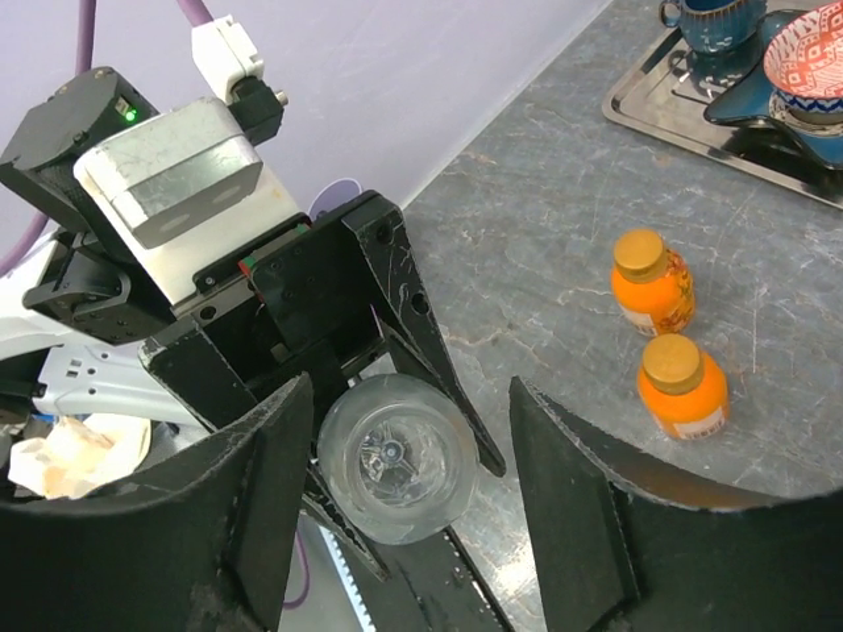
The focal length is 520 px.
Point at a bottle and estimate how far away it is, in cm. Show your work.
Position in the image: (682, 389)
Endpoints: (649, 409), (715, 363)
Apparent size = √((715 − 649)² + (409 − 363)²) = 80 px
True size ≈ 5.9 cm
Depth = focal length × true size ÷ apparent size = 520 × 5.9 ÷ 80 = 38.4 cm
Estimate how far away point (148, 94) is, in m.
0.587
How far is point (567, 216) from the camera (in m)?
0.612
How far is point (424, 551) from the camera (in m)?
0.521
